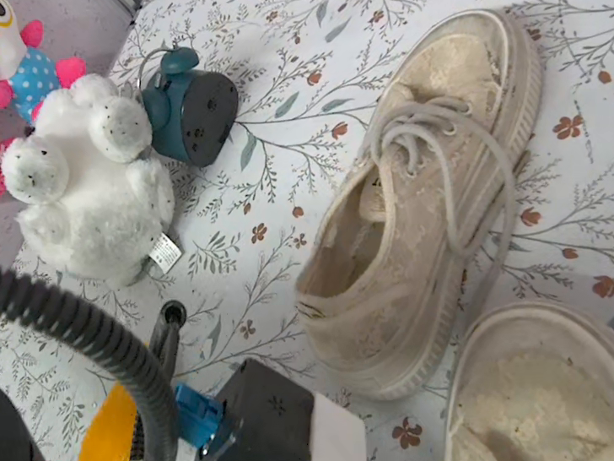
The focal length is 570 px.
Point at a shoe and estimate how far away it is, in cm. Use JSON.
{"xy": [405, 229], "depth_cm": 30.9}
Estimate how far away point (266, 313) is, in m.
0.437
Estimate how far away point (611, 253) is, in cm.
30.6
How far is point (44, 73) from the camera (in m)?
0.761
